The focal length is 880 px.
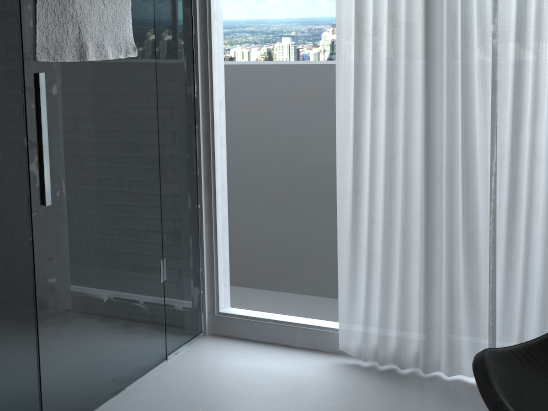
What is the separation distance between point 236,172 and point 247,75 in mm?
438

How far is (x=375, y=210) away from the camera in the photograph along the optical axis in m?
3.60

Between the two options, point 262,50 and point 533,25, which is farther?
point 262,50

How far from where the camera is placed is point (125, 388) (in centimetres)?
349

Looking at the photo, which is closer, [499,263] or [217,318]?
[499,263]

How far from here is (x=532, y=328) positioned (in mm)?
3477

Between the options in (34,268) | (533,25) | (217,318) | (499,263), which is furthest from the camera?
(217,318)

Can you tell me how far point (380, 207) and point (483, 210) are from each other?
41 centimetres

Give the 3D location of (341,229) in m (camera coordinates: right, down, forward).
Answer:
(0.27, 0.10, 3.67)

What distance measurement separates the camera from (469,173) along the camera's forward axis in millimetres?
3399

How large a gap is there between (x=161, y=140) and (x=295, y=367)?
1085mm

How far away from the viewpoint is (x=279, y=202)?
12.8 feet

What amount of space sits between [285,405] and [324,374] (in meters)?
0.33

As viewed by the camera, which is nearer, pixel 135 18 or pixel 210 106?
pixel 135 18

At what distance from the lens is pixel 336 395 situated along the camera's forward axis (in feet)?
11.3

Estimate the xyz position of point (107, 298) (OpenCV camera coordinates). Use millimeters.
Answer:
(-628, 350, 3323)

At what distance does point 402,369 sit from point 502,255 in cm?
62

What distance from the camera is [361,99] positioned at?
3501mm

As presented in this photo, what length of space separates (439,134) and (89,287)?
4.75 ft

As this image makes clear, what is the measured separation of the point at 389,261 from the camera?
3.59 metres

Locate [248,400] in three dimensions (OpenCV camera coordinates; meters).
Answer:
(-0.10, 0.73, 3.40)

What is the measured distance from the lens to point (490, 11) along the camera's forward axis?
3.27 m

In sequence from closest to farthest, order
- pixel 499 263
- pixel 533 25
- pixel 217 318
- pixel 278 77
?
pixel 533 25 → pixel 499 263 → pixel 278 77 → pixel 217 318
